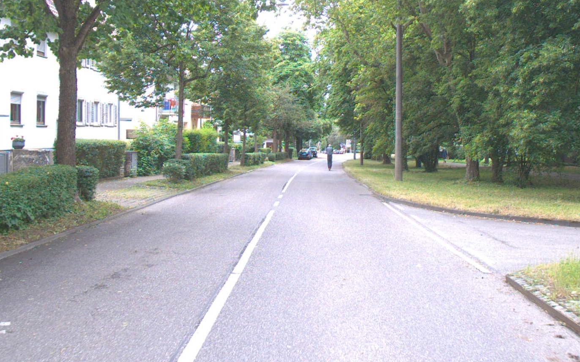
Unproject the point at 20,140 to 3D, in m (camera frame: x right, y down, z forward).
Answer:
(-9.23, -1.34, 23.85)

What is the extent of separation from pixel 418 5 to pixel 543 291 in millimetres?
23197

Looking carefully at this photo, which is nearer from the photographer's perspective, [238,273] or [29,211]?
[238,273]

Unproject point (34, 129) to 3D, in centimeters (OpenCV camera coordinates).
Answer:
(-1065, -208, 2906)

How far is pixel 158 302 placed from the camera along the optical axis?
6921 millimetres

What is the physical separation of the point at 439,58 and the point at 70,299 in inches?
990

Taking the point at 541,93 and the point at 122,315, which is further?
the point at 541,93

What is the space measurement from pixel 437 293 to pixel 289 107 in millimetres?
70053

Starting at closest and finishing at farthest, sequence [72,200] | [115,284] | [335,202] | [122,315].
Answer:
[122,315]
[115,284]
[72,200]
[335,202]

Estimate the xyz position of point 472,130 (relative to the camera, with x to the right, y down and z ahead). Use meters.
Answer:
(7.44, -1.95, 27.44)

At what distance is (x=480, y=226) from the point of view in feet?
47.6

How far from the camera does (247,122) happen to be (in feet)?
166

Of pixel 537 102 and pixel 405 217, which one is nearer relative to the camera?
pixel 405 217

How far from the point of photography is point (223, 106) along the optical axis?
39.6 meters

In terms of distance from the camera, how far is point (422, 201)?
19542mm

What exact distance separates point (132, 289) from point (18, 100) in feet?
73.7

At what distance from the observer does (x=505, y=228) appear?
551 inches

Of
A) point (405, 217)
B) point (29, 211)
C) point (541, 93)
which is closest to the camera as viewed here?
point (29, 211)

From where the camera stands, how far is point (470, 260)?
9.51 metres

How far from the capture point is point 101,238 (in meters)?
11.9

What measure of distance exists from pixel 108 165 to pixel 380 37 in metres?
22.2

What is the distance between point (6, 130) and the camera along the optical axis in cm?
2655

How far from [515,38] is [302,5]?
2633 centimetres
